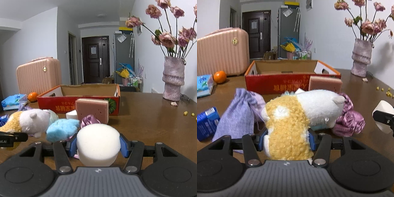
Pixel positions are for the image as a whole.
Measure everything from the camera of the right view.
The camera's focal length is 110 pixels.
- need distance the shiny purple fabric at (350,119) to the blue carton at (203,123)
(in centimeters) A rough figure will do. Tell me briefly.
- It comes to 30 cm.
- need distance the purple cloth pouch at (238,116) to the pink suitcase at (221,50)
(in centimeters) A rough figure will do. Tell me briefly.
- It comes to 42 cm.
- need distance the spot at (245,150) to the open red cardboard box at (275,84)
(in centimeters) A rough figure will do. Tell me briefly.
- It comes to 29 cm.
